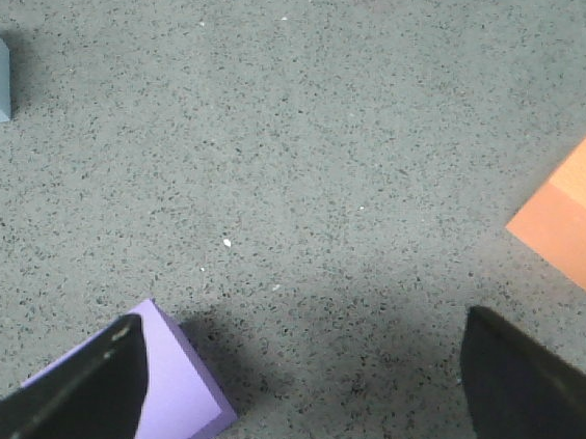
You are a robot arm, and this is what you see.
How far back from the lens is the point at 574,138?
33.0 centimetres.
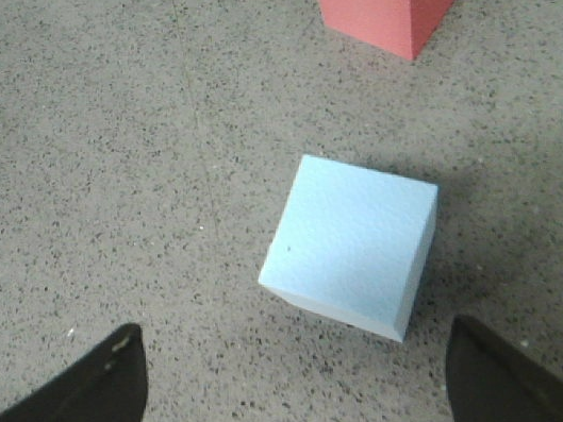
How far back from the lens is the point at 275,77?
32.1 centimetres.
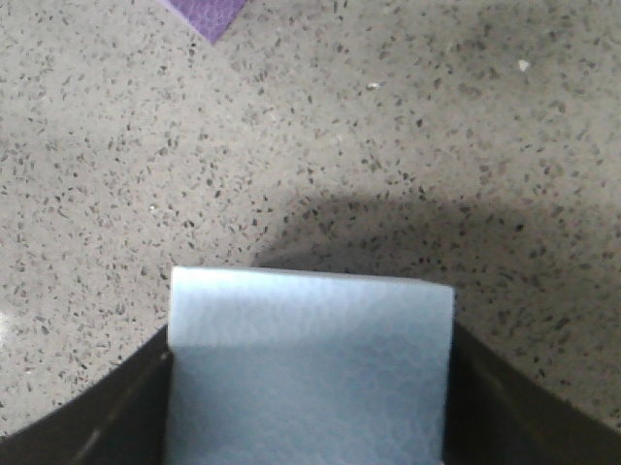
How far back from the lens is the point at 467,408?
9.1 centimetres.
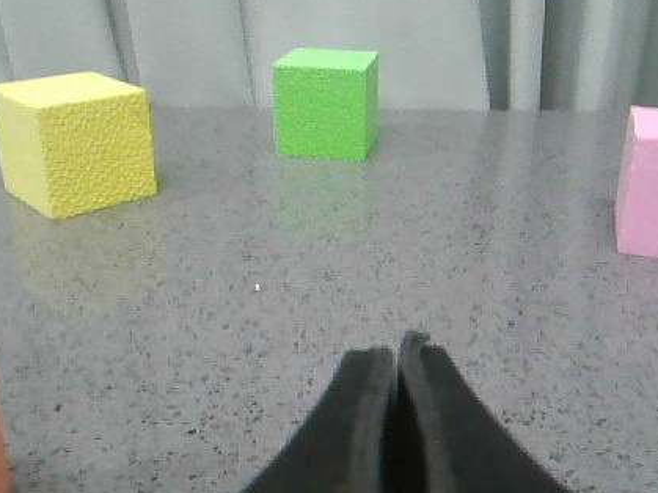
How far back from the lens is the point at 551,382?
27.3 centimetres.
